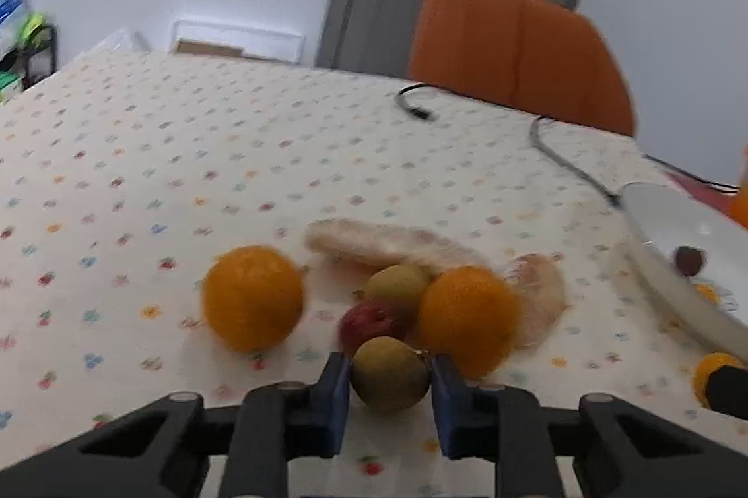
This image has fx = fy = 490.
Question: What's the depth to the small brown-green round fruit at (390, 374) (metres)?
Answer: 0.142 metres

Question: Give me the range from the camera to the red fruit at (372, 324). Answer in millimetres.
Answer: 182 millimetres

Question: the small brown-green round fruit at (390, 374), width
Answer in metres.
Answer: 0.025 metres

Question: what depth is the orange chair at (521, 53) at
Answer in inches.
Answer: 28.7 inches

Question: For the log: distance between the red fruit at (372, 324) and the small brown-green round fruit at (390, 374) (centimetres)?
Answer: 4.2 centimetres

